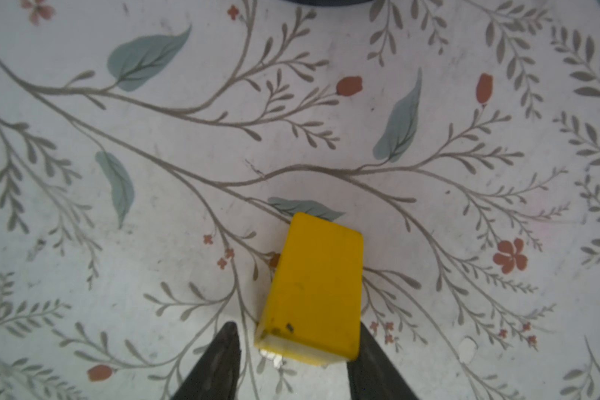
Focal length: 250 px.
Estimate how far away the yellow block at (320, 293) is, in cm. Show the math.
Real size: about 2.9 cm
Edges: (273, 278), (360, 306)
Apparent size = sqrt((360 - 273)^2 + (306 - 278)^2) = 91 px
Distance = focal length * real size / apparent size = 250 * 2.9 / 91 = 8.0 cm
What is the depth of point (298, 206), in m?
0.10
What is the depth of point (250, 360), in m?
0.11
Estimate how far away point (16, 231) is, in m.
0.10
